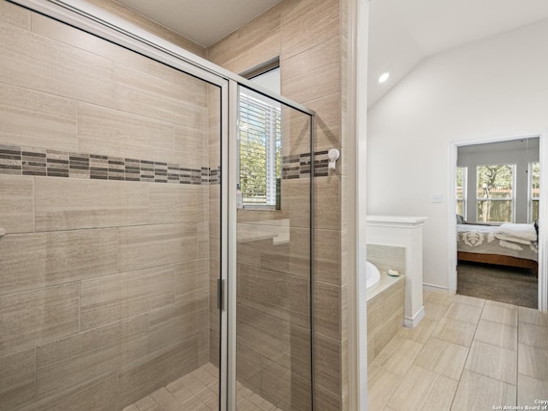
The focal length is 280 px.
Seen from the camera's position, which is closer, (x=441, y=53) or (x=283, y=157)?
(x=283, y=157)

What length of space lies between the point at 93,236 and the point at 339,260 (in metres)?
1.07

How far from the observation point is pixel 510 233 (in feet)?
14.5

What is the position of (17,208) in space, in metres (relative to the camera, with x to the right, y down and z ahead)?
(-0.87, 0.01, 0.92)

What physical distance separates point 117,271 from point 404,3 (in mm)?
3239

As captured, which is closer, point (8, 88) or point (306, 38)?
point (8, 88)

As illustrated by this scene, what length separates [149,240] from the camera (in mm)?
1163

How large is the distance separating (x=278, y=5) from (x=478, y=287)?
418 cm

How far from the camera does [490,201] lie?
6.58 m

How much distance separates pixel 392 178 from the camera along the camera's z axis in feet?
13.3

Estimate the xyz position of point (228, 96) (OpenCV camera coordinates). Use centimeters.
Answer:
(-18, -42, 107)

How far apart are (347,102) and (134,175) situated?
1.02 m

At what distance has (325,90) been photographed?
1.36 meters

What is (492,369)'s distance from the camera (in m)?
2.01

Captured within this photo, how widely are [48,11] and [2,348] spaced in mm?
1004

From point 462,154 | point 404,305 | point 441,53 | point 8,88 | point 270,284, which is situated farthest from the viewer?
point 462,154

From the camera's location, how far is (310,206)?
1.41m

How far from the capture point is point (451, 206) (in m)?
3.56

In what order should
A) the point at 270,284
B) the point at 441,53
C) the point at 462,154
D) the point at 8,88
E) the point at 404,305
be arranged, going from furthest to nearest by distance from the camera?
the point at 462,154
the point at 441,53
the point at 404,305
the point at 270,284
the point at 8,88

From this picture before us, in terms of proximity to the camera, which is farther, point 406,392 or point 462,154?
point 462,154

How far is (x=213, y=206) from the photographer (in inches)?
42.9

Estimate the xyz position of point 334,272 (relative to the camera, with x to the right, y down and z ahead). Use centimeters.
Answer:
(29, 32, 134)

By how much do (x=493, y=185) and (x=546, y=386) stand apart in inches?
237
